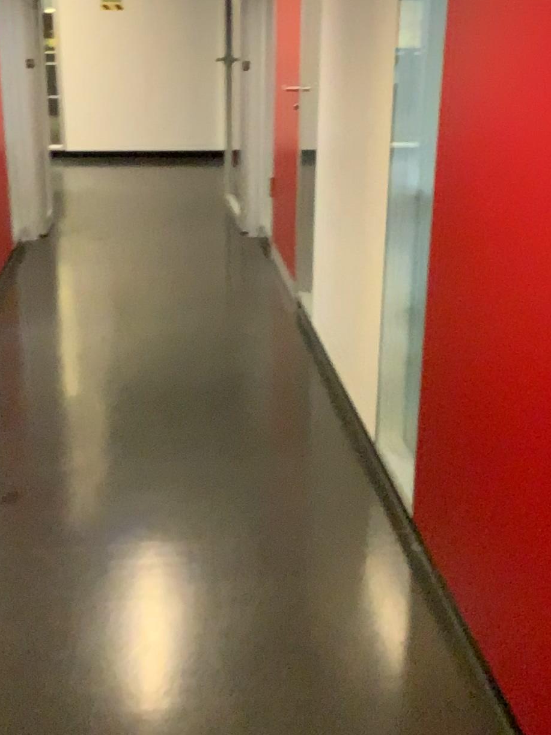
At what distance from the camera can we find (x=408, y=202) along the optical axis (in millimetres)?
2847

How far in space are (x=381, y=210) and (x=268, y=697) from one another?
5.54ft

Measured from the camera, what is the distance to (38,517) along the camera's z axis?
283 cm

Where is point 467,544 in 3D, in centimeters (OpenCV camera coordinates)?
(45, 41, 229)

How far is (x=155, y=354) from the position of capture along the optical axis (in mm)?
4099

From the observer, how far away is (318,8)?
3.87 m

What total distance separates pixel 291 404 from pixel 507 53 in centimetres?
194

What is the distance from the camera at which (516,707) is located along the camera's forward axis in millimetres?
1979

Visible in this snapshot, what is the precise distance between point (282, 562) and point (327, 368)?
1441 millimetres

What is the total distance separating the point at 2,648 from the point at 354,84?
2320mm

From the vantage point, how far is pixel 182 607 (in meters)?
2.43

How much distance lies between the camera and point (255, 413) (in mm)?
3560

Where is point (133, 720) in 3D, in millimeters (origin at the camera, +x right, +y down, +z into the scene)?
(-298, 738, 2064)

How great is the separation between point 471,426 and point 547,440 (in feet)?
1.50

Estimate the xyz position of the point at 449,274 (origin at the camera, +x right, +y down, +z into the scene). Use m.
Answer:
(0.43, -0.23, 2.39)

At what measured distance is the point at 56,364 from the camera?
399 centimetres

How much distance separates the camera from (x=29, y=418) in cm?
348
